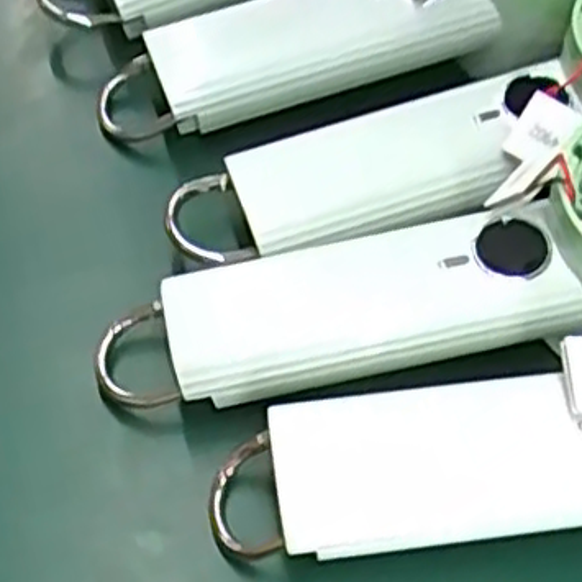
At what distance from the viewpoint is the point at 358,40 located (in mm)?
325

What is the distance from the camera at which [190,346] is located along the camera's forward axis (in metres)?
0.263

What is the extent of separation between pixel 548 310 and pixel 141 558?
5.11 inches

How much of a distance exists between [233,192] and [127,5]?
89mm

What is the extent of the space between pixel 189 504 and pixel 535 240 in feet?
0.398

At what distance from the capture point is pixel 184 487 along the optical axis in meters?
0.268

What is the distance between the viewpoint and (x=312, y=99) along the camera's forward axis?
0.329 meters

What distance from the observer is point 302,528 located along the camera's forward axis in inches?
9.22

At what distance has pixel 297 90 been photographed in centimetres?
32.7

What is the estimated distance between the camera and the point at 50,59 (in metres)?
0.358

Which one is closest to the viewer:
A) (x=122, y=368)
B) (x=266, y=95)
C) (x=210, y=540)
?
(x=210, y=540)

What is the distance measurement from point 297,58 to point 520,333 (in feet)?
0.403

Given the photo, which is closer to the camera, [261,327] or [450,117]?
[261,327]

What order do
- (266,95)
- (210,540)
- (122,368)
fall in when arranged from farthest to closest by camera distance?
(266,95)
(122,368)
(210,540)

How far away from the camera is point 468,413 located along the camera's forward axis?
0.294m

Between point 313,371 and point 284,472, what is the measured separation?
3.5 centimetres

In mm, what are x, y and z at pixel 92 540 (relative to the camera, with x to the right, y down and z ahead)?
(-55, 69, 264)

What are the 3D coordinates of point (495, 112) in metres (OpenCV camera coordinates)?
(0.064, -0.055, 0.302)

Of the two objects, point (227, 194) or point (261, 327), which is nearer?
point (261, 327)

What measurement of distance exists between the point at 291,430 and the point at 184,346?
0.129 ft

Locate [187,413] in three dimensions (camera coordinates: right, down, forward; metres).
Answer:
(-0.030, 0.036, 0.283)

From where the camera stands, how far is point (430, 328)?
26.2 cm

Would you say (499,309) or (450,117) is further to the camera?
(450,117)
